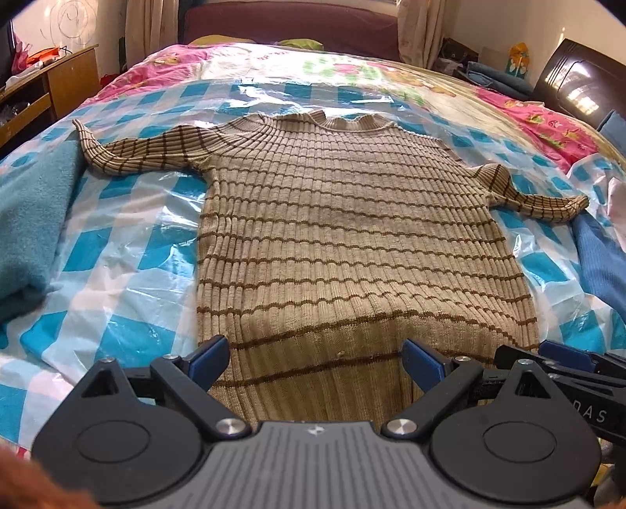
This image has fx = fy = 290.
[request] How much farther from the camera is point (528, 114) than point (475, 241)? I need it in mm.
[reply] About 449 millimeters
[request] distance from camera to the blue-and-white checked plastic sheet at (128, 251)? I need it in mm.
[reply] About 242 millimeters
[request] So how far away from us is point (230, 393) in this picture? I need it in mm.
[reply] About 182 millimeters
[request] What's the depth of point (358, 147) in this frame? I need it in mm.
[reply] About 403 millimeters
